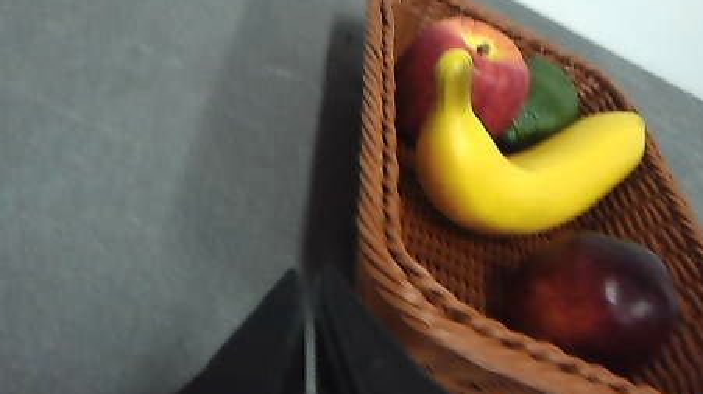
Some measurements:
**Question:** Say how far the tool tip is from the red apple.
A: 1.6 in B: 10.5 in C: 5.6 in D: 3.0 in
**Answer:** B: 10.5 in

**Question:** would 20 in of forward travel leave the gripper short of the banana
A: Yes B: No
**Answer:** B: No

**Question:** Is the tool tip left of the wicker basket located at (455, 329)?
A: No B: Yes
**Answer:** B: Yes

**Question:** sideways offset the plum vs gripper
A: left by 4.3 in B: right by 4.3 in
**Answer:** B: right by 4.3 in

**Question:** Compute the lateral displacement of the banana from the center of the fingertips.
A: left by 3.6 in B: right by 3.6 in
**Answer:** B: right by 3.6 in

**Question:** What's the approach distance from the fingertips to the wicker basket?
A: 6.7 in B: 4.7 in C: 3.2 in D: 2.3 in
**Answer:** C: 3.2 in

**Question:** Give the up/down error between the gripper's forward axis and the plum, measured in the wrist camera view.
A: down by 3.6 in B: up by 3.6 in
**Answer:** A: down by 3.6 in

